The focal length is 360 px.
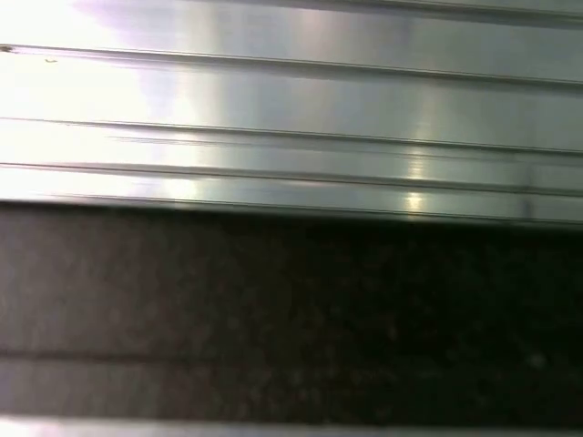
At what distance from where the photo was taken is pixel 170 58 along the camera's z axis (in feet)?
0.648

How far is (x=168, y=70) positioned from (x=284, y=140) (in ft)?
0.246

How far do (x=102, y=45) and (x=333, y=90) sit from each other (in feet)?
0.426

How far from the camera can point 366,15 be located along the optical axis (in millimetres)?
201

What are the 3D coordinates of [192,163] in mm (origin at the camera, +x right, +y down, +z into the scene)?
(-58, -35, 210)

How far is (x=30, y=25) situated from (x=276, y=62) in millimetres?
135

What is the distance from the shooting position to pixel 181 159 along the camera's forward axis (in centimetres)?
20.9

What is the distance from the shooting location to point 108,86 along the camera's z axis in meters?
0.198

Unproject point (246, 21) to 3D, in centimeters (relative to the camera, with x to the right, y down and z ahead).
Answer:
(-2.5, -11.2, 19.8)

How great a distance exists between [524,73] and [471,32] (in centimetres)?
3.8

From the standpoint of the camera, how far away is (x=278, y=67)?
19.9cm

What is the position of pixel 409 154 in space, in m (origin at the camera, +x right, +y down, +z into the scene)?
(0.070, -0.041, 0.213)

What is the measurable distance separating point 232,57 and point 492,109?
0.150m

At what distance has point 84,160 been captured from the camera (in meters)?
0.207

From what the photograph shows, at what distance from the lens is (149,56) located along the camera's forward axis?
0.197 m

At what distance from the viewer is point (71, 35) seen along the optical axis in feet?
0.640

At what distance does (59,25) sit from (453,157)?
0.768ft

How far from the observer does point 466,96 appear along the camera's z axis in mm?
203
